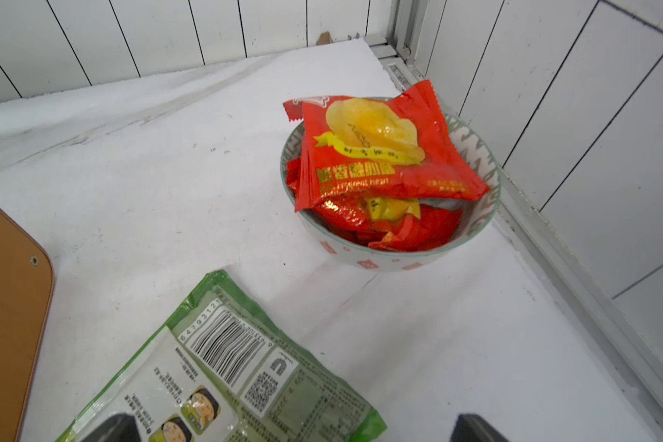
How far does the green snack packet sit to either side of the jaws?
19 millimetres left
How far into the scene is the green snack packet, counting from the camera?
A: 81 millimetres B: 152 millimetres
B
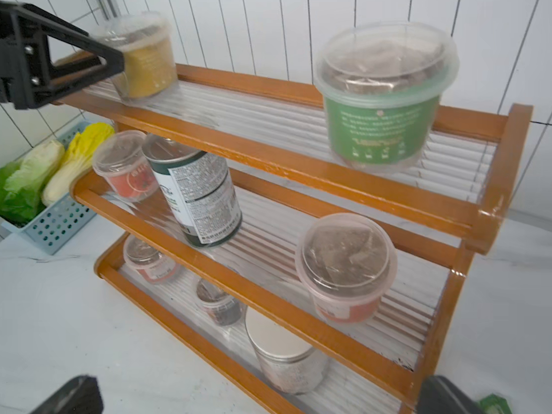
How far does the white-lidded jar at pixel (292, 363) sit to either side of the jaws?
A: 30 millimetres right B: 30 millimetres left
A
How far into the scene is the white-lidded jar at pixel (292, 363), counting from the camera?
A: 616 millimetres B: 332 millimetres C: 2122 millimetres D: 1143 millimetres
B
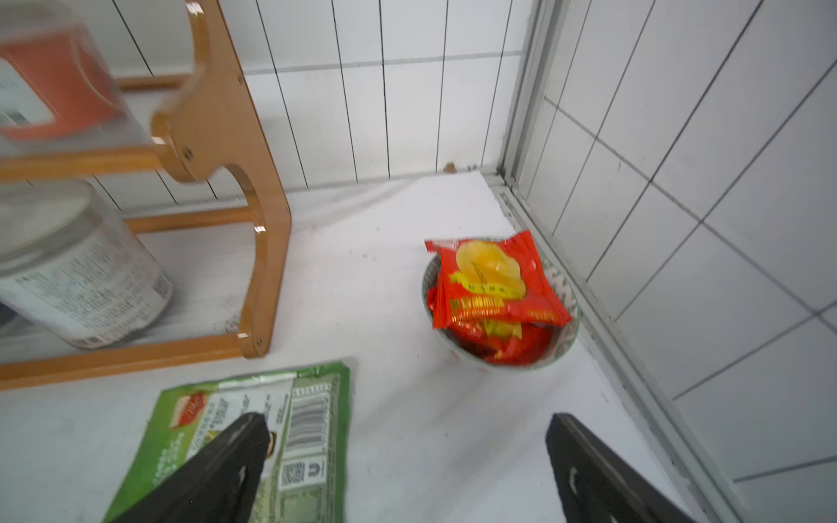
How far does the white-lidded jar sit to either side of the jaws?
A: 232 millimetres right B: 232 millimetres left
B
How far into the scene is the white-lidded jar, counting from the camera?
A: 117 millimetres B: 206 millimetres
B
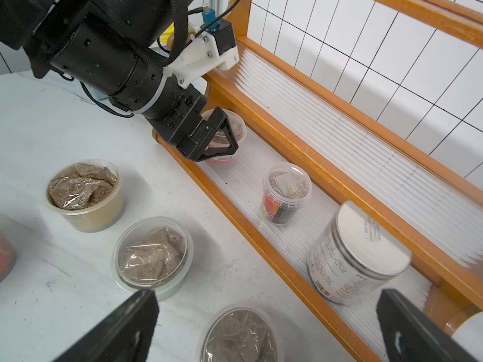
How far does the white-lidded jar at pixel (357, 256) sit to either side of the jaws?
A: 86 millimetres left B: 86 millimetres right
B
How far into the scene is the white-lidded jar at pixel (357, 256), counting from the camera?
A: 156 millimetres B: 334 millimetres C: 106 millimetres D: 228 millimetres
D
